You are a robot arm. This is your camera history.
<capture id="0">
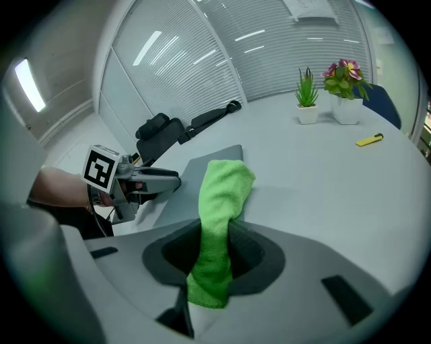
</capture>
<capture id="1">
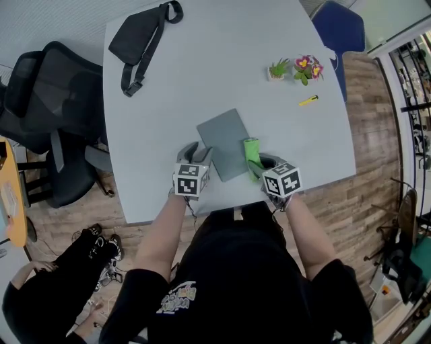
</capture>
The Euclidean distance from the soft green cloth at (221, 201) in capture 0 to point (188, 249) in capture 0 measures 2.2 inches.
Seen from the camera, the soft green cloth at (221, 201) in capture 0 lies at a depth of 4.2 inches.
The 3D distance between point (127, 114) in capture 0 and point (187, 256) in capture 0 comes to 81.9 inches.
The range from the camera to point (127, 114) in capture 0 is 48.6 inches.
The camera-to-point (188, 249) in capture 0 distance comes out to 2.9 inches.
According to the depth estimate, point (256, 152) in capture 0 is 8.0 inches from the camera.
